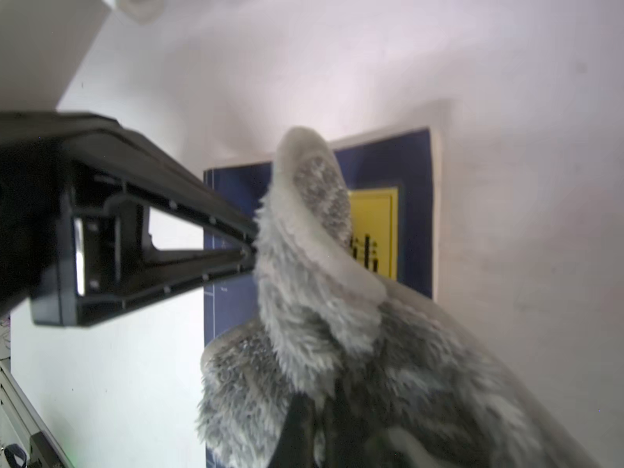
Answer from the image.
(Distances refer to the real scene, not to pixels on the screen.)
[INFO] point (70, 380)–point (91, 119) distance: 13.2 inches
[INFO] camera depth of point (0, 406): 17.3 inches
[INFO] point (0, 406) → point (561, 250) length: 29.3 inches
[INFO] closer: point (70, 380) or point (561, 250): point (561, 250)
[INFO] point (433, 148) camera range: 3.8 inches
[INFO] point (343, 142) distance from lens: 4.4 inches
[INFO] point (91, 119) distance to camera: 3.8 inches
